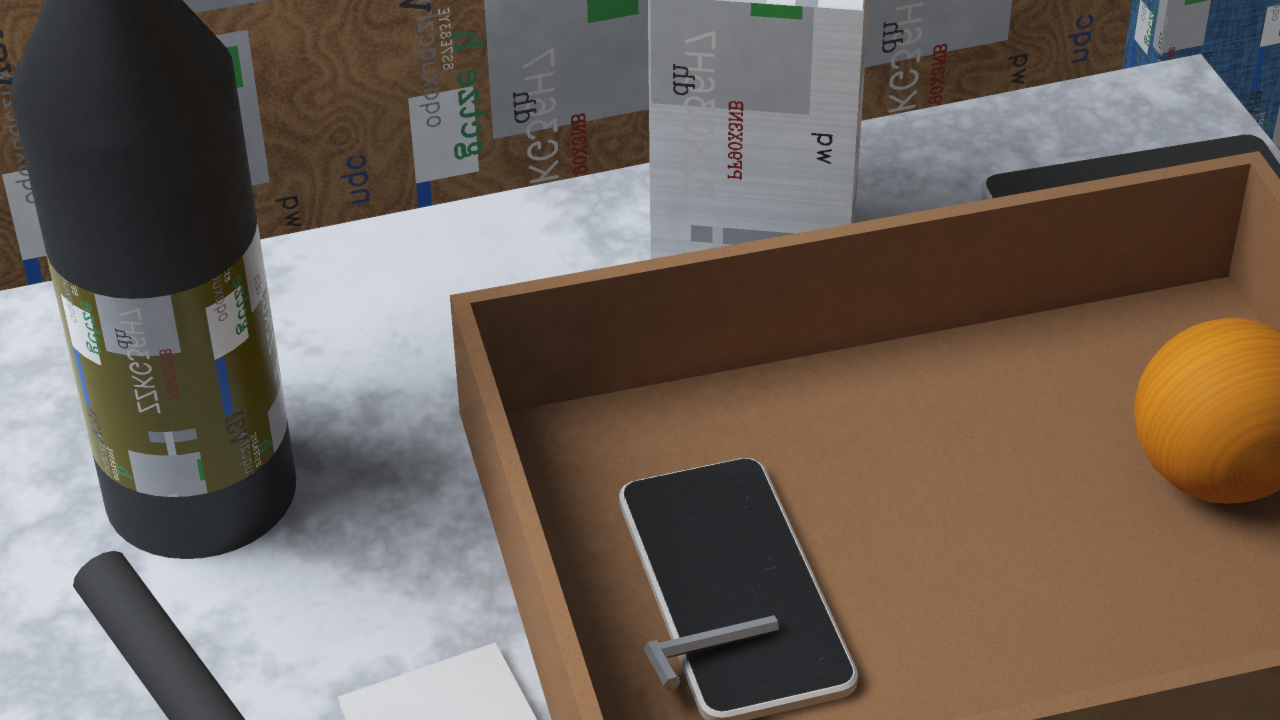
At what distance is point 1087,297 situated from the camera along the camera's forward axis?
1.20 m

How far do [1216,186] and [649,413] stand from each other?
29.6 centimetres

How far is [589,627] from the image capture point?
105.4cm

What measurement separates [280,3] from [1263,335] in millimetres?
545

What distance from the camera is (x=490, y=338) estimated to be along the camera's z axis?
3.675ft

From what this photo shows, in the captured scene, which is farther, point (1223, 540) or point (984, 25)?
point (984, 25)

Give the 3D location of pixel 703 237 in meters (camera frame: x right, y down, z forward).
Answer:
(0.032, -0.061, 1.219)

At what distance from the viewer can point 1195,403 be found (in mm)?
1054

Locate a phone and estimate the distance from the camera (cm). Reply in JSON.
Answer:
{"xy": [735, 575], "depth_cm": 106.4}

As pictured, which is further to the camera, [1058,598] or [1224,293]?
[1224,293]

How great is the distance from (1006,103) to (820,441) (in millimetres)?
291

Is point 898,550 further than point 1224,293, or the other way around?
point 1224,293

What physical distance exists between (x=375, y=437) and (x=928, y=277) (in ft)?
0.90

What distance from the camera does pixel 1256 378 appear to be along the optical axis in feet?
3.44

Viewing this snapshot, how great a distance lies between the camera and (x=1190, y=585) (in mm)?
1068

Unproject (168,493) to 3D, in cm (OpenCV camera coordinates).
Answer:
(-20.6, 5.8, 106.2)

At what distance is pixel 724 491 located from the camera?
110.2 centimetres

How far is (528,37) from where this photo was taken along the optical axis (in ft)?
4.43
